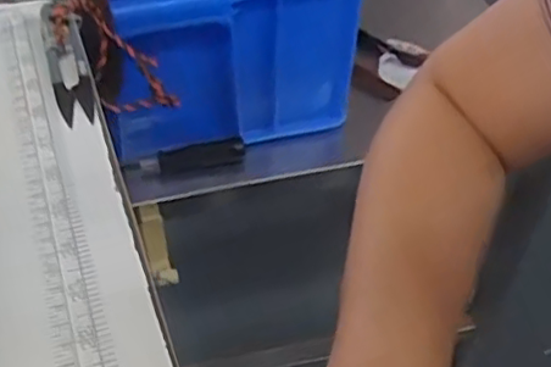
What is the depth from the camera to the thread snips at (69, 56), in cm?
39.4
